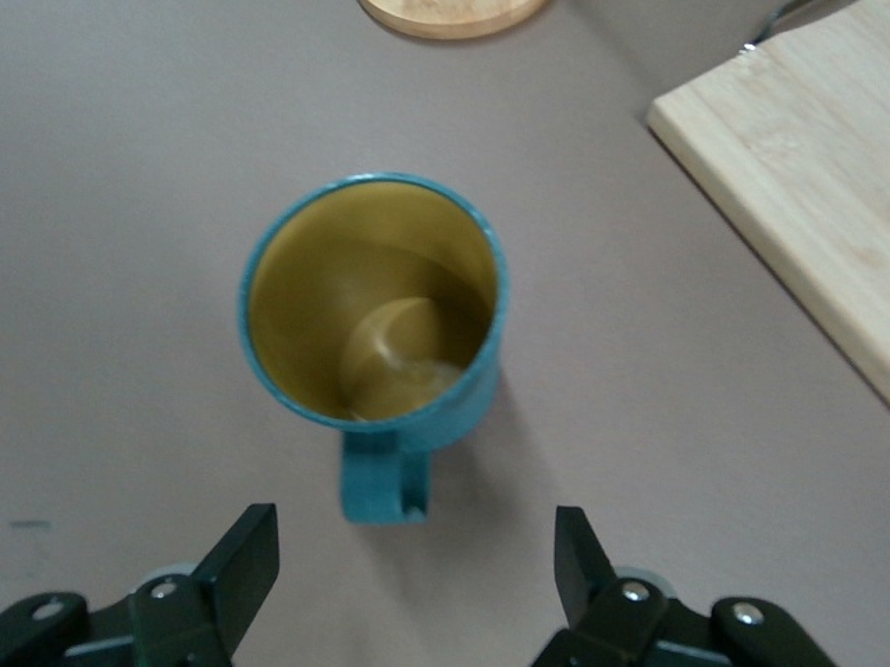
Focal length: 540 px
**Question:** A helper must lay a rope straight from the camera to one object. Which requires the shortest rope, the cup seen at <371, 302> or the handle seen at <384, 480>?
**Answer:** The handle

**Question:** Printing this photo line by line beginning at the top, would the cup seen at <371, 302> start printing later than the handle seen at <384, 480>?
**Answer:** No

